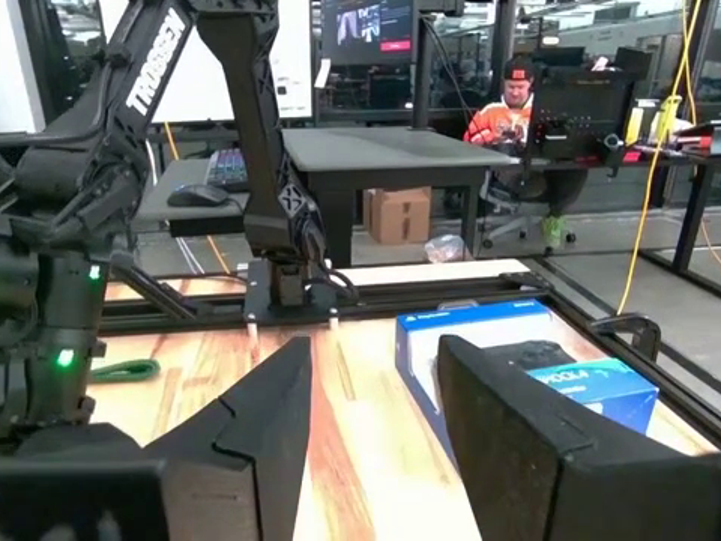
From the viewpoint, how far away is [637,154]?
226.4 cm

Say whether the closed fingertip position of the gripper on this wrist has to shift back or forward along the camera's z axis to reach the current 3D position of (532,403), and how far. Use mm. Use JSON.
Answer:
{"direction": "back", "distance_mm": 36}

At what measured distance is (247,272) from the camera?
772 millimetres

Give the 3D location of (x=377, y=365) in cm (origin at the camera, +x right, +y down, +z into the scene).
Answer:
(1.9, 10.8, 55.2)

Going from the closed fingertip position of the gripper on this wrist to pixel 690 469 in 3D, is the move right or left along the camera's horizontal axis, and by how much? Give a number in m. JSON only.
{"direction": "right", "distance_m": 0.023}

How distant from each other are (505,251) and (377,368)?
2.852 meters

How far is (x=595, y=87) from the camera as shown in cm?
208.4

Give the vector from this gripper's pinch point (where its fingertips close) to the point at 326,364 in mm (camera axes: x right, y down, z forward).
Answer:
(-44, 89, 443)

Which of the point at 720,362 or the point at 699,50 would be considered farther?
the point at 699,50

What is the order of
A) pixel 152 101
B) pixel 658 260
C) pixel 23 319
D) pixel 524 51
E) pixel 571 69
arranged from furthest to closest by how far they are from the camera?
pixel 524 51, pixel 658 260, pixel 571 69, pixel 152 101, pixel 23 319

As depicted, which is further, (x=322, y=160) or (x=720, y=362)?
(x=720, y=362)

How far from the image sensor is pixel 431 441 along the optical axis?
44.1cm

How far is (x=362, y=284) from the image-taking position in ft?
2.404

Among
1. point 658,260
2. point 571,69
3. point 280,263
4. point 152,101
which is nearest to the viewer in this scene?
point 152,101

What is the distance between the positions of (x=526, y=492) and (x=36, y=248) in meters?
0.269

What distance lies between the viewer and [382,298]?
2.254 feet

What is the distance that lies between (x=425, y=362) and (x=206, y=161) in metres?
1.036

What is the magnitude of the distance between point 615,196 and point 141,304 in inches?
150.88

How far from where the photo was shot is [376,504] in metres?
0.375

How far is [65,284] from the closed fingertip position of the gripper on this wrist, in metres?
0.227

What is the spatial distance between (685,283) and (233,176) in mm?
2750

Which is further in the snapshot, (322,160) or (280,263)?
(322,160)

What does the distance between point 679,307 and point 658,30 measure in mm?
2187

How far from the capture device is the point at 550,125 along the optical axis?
2.103 meters

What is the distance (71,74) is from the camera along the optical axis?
10.106ft

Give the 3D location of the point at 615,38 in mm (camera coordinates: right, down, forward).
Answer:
(1803, -1650, 3520)

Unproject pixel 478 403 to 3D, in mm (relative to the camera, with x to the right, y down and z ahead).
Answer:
(20, 22, 83)
